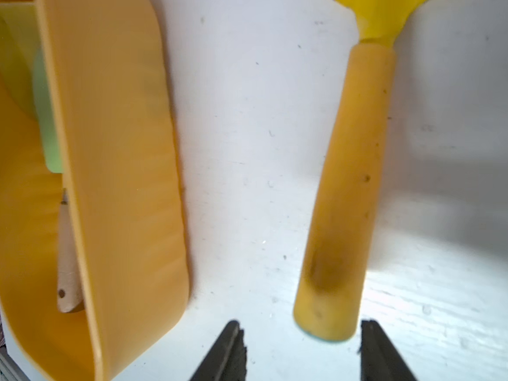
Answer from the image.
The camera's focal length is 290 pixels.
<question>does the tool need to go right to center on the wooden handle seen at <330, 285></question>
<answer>yes</answer>
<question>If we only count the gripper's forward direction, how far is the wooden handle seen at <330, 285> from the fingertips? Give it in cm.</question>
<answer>1.2 cm</answer>
